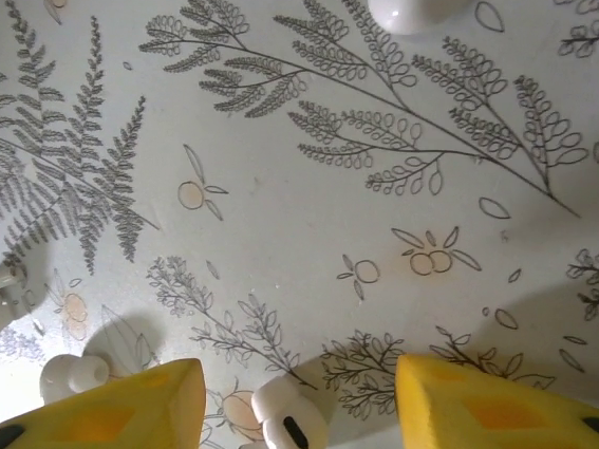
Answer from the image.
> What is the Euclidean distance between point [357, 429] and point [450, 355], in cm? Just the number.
3.3
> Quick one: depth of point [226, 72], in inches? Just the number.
4.0
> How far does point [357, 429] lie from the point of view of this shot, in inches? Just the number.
4.2
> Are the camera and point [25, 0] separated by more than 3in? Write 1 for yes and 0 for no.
1
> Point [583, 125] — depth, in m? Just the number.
0.075
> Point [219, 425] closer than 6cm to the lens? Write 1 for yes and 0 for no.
0
